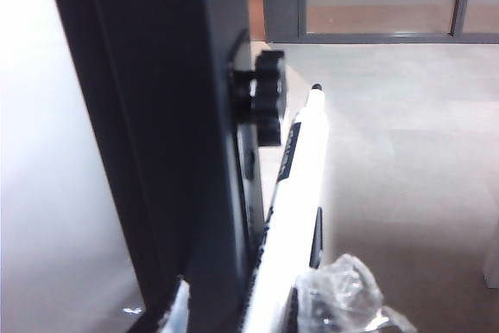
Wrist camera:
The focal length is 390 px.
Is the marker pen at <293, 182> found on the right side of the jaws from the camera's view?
yes
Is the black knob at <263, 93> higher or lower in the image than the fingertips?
The black knob at <263, 93> is higher in the image.
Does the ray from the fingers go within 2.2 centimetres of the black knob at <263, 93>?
no
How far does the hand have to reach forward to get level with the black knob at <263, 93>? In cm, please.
Around 1.5 centimetres to go.
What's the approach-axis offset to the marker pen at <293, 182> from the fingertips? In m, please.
0.043 metres ahead.
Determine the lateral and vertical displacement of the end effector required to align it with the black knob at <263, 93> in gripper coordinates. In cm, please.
Go 0.5 centimetres right and 4.3 centimetres up.
